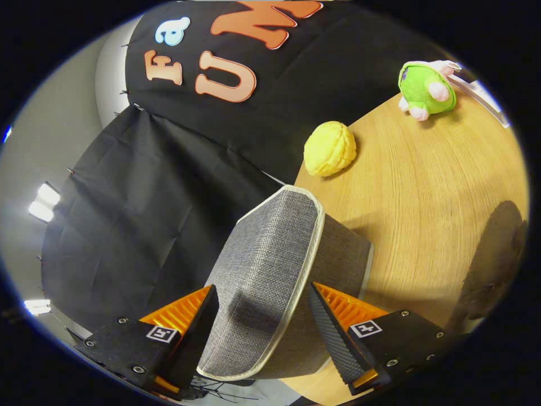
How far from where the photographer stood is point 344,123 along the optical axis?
633 mm

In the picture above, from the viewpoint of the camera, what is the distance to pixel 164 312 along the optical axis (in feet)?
0.273

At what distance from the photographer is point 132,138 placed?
935 mm

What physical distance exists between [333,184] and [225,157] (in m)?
0.716

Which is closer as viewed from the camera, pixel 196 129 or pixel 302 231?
pixel 302 231

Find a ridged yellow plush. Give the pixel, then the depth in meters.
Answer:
(329,148), 0.406 meters

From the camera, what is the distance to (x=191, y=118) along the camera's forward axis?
947 millimetres

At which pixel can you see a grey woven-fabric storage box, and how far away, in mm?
(341,248), 191 mm

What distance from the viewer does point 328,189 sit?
0.482 meters

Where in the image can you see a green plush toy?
[425,87]

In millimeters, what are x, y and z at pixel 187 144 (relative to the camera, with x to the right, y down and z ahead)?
(-493, -412, 981)

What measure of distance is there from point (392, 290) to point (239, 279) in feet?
0.616

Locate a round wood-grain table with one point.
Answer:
[431, 186]

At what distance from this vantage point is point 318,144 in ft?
1.412

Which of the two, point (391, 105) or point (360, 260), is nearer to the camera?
point (360, 260)

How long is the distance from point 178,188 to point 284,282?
92.1 cm

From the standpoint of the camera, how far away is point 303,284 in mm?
147

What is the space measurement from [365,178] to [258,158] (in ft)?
2.628

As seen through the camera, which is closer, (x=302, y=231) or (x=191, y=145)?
(x=302, y=231)

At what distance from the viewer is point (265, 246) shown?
154 mm

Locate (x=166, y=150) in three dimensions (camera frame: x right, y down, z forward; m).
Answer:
(-0.618, -0.368, 0.946)
